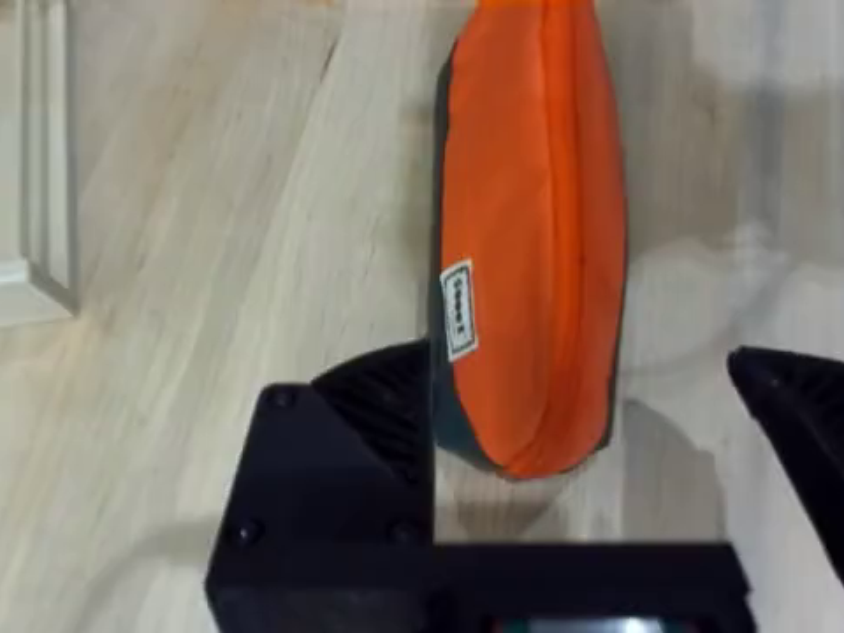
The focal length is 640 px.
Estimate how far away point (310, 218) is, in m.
0.315
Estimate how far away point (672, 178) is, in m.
0.339
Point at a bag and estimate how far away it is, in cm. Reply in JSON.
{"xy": [503, 340], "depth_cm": 22.3}
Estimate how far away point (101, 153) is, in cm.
31.9
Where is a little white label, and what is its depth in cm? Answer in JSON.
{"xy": [456, 278], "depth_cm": 24.4}
